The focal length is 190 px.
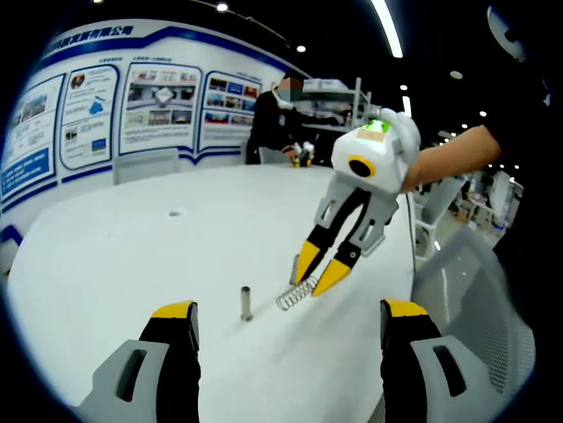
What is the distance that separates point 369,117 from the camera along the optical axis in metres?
2.633

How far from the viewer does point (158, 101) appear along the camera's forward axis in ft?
4.600

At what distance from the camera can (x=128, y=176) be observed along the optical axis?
0.726 m

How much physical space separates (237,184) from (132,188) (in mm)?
525

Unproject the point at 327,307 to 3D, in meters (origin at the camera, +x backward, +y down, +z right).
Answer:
(-0.259, 0.140, 0.064)

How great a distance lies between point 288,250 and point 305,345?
0.217 m

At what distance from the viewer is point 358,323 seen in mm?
228

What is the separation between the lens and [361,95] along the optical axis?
76.59 inches

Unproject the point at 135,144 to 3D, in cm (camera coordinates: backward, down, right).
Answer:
(-140.0, -76.8, -160.5)

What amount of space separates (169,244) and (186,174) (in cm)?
74.3

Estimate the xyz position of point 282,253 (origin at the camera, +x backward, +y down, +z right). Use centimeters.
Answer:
(-38.2, 7.7, -0.7)

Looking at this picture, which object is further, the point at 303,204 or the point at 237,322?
the point at 303,204

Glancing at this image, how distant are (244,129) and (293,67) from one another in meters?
1.656

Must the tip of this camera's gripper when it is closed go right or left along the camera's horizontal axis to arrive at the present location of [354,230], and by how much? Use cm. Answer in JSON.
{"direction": "right", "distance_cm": 6.7}

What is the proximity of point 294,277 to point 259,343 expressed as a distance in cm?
12.4

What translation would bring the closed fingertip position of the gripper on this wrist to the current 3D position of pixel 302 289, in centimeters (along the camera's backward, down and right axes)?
(-6.8, 1.8, 1.3)

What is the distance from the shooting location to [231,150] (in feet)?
8.186

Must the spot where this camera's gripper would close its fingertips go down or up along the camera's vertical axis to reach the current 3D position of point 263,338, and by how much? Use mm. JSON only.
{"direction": "down", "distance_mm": 96}

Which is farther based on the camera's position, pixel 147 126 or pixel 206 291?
pixel 147 126

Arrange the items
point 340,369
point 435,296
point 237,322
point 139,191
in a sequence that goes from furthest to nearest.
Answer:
1. point 139,191
2. point 435,296
3. point 237,322
4. point 340,369

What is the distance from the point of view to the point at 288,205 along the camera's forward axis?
644 millimetres

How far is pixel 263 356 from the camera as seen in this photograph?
6.84 inches

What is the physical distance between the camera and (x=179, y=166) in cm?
97.0

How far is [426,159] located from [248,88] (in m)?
2.822

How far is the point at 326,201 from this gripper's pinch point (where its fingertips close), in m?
0.124

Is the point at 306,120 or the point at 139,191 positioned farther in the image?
the point at 306,120

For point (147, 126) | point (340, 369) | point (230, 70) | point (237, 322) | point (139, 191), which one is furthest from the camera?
point (230, 70)
